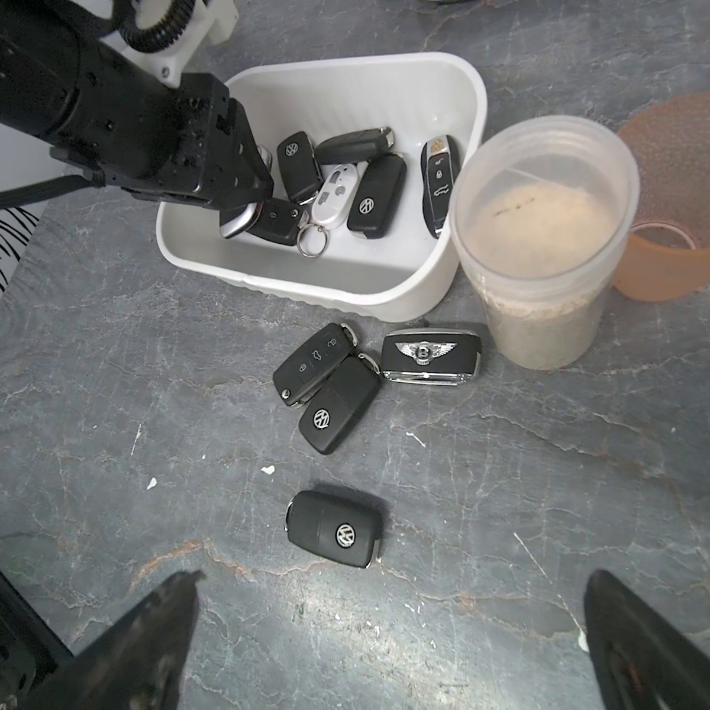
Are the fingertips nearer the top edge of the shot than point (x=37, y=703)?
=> Yes
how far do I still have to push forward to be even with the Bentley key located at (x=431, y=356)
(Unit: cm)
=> Roughly 16.5cm
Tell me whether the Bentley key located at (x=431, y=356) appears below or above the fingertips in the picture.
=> Above
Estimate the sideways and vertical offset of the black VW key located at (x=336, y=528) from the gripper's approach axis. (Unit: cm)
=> 3.6cm left, 11.4cm down
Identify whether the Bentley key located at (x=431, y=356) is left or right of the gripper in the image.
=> Right
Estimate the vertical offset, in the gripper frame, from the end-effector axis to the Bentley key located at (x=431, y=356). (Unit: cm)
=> 2.7cm down
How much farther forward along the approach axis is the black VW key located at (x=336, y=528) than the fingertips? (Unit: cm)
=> Roughly 11.4cm
